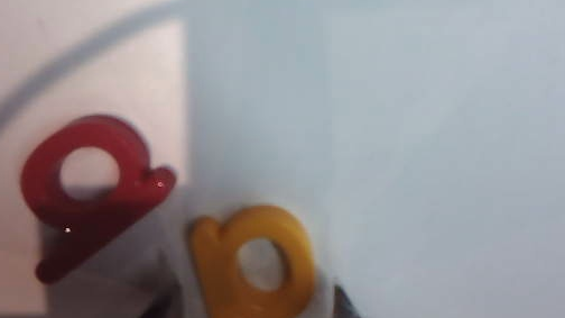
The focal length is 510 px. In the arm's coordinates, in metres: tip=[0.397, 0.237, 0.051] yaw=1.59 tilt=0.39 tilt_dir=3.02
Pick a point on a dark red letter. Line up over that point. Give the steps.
Dark red letter: pixel (94, 187)
Where the gripper would land: (256, 271)
Error right in the picture ≈ -0.032 m
Error up in the picture ≈ 0.018 m
Picture right, in the arm's axes = (cos(yaw), sin(yaw)) = (cos(1.59), sin(1.59)) = (-0.019, 1.000)
Picture up, in the arm's axes = (-sin(yaw), cos(yaw)) = (-1.000, -0.019)
Move = error right · picture right + error up · picture up = -0.032 · (-0.019, 1.000) + 0.018 · (-1.000, -0.019) = (-0.017, -0.032) m
Goal = tip + move = (0.397, 0.237) + (-0.017, -0.032) = (0.380, 0.205) m
Distance to move = √((-0.017)² + (-0.032)²) = 0.036 m
Lined up before moving (within 0.02 m)? 0.036 ≥ 0.02, so no
